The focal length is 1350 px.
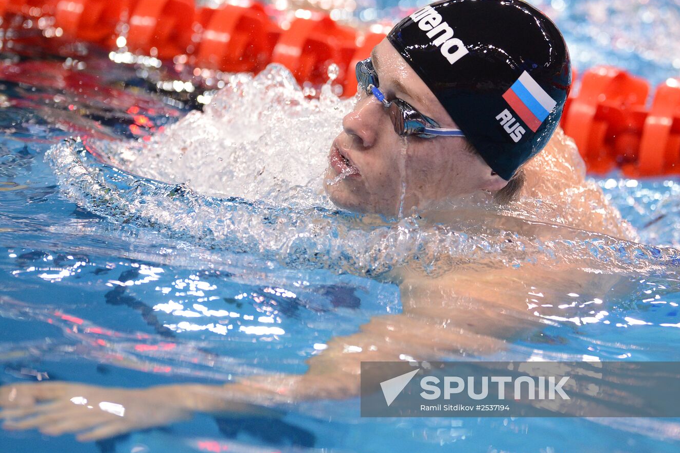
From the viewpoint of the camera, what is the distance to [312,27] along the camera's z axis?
7.25 meters

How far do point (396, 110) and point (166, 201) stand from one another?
726mm

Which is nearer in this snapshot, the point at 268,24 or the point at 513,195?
the point at 513,195

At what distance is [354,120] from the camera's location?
330cm

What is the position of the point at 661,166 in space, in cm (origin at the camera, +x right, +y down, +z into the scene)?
(153, -29, 646)

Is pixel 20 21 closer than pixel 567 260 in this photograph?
No

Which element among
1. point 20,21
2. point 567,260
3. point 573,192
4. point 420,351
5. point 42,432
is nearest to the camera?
point 42,432

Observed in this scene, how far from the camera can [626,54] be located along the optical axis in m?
10.5

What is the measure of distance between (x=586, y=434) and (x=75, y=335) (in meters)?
1.00

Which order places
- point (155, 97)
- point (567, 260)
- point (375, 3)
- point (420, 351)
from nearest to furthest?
1. point (420, 351)
2. point (567, 260)
3. point (155, 97)
4. point (375, 3)

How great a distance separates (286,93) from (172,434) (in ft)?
9.59

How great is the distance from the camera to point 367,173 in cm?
333

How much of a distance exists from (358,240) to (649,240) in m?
1.89

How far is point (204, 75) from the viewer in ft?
22.4

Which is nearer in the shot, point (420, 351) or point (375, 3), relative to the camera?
point (420, 351)

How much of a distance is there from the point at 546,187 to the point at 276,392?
5.76 feet

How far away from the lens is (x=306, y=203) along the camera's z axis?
3730 millimetres

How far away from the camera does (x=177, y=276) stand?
10.1ft

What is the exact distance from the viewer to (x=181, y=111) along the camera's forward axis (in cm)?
574

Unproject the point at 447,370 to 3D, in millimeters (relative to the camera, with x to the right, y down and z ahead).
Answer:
(218, 294, 2755)

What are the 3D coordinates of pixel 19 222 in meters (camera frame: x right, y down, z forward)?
(-0.78, -0.01, 3.31)

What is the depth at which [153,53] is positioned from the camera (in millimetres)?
7056

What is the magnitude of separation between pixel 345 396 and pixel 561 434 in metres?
0.41
